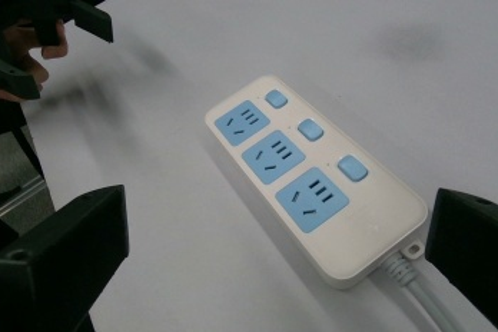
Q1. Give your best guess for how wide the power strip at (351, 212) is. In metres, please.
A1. Approximately 0.068 metres.

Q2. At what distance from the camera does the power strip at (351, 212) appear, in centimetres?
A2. The depth is 18.1 centimetres.

